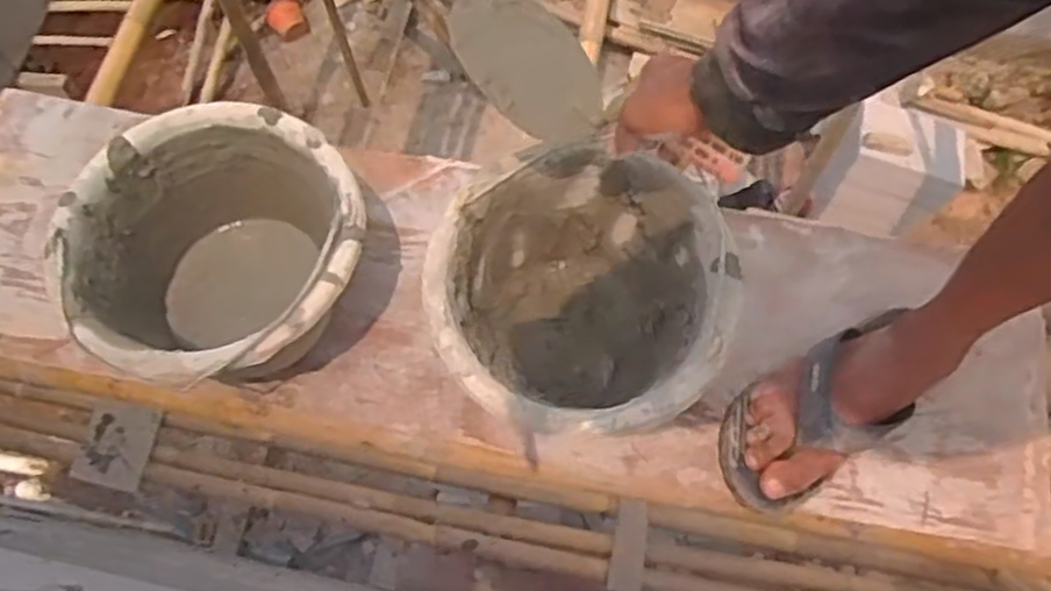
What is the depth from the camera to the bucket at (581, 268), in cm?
73.9
